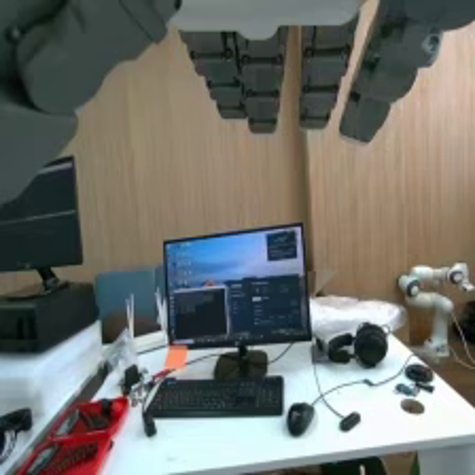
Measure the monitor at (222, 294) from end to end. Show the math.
Physical size ~ 52.8 cm
Endpoints: (168, 298), (305, 288)
Apparent size = sqrt((305 - 168)**2 + (298 - 288)**2) = 137 px
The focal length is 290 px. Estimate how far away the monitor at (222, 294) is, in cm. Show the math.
Distance = focal length * physical size / apparent size = 290 * 52.8 / 137 = 111.8 cm
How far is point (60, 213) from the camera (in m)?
1.159
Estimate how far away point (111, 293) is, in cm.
265.2
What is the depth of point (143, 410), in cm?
96.3
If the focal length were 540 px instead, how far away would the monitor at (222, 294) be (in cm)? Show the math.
Distance = focal length * physical size / apparent size = 540 * 52.8 / 137 = 208.1 cm
